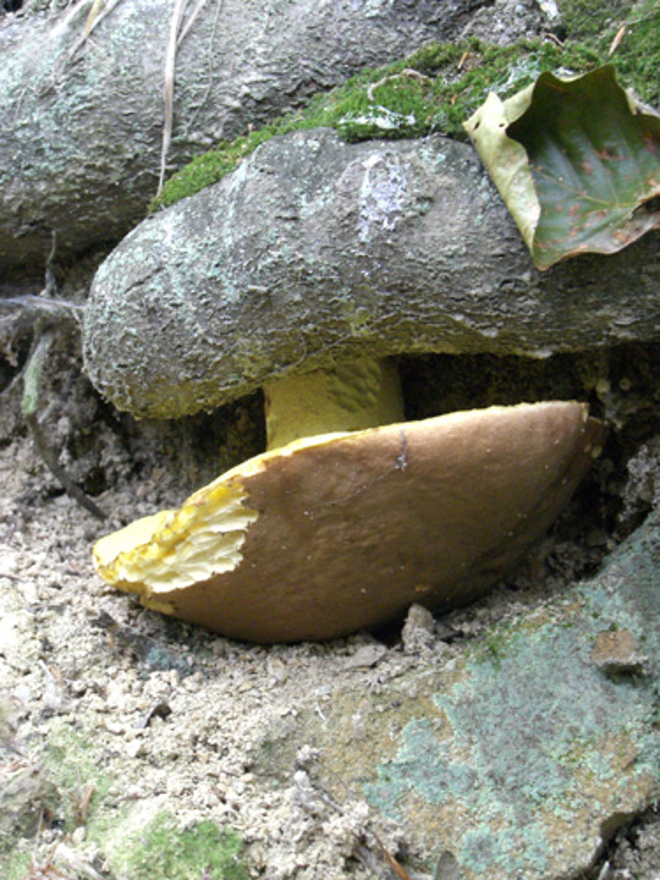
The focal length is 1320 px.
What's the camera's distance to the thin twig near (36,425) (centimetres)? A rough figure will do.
36

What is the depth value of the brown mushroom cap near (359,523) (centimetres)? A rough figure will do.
26

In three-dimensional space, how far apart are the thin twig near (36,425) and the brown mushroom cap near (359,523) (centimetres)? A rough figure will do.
13

